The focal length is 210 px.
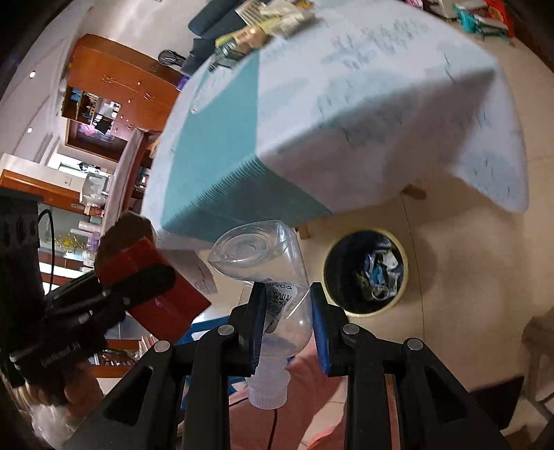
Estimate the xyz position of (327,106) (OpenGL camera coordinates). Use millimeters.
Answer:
(31, 101, -139)

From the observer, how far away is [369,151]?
17.9cm

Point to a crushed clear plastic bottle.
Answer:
[273,277]

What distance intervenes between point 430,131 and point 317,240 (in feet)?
2.379

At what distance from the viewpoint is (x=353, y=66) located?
0.426ft

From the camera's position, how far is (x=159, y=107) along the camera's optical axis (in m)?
2.046

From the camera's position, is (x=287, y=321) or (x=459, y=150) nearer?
(x=287, y=321)

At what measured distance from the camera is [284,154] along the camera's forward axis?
18.2 centimetres

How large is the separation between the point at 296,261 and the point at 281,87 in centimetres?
18.2

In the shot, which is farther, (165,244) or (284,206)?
(165,244)

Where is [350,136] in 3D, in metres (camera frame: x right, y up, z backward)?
(0.055, 0.086, -0.161)

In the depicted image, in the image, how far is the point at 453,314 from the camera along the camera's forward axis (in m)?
0.501

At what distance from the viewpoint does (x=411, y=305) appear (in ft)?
1.966

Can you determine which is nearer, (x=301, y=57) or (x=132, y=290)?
(x=132, y=290)

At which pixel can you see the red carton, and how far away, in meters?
[158, 300], 0.128 meters

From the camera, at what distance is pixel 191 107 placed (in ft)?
1.233

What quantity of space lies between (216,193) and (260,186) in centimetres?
5.4

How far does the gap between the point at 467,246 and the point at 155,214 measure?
2.782ft

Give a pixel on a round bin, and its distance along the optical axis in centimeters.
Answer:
(365,273), 68.7 centimeters

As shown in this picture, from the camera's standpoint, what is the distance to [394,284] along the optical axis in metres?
0.613
